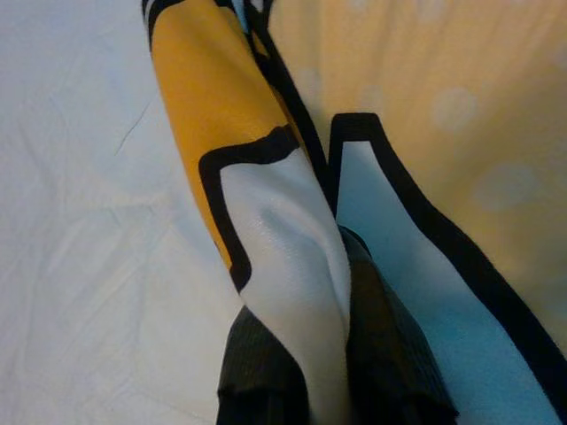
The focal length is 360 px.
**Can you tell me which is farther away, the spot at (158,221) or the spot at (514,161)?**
The spot at (158,221)

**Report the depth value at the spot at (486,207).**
0.083 metres

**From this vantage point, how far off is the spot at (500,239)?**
0.081 metres

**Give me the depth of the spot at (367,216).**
0.096 metres

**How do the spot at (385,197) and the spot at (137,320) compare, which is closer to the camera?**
The spot at (385,197)

